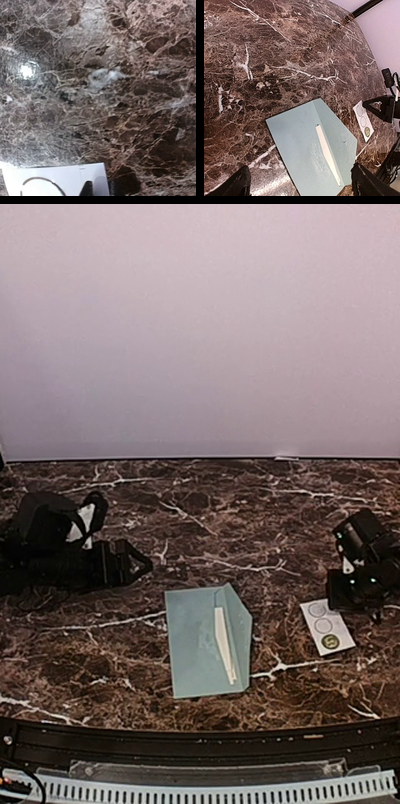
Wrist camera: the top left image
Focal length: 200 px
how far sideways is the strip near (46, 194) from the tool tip 3.3 cm to the left.
